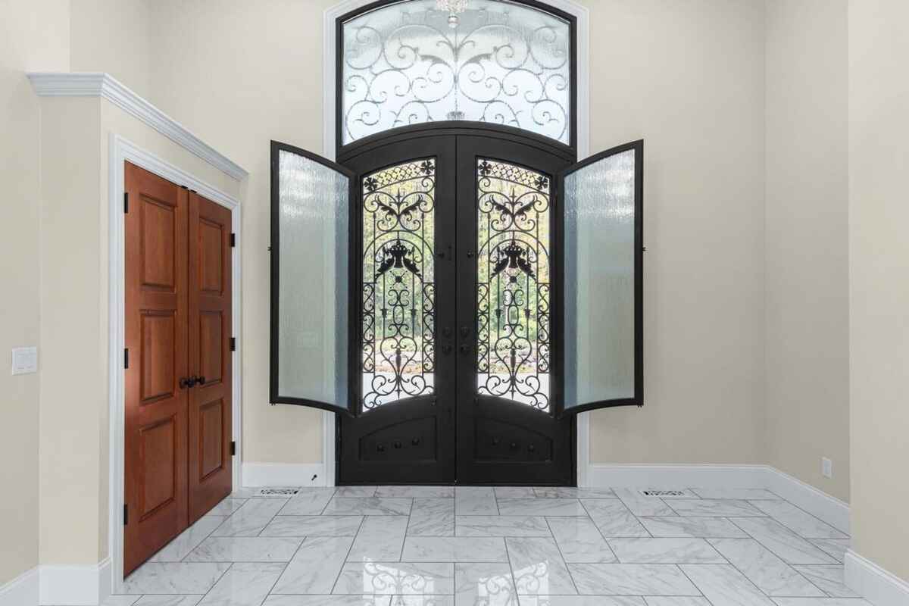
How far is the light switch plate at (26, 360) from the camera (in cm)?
258.4
